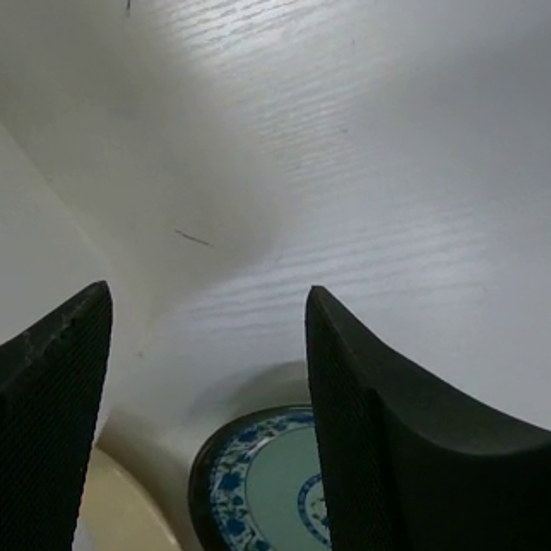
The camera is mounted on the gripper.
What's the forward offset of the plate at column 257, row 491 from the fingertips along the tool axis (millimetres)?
23 mm.

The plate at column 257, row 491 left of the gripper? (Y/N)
N.

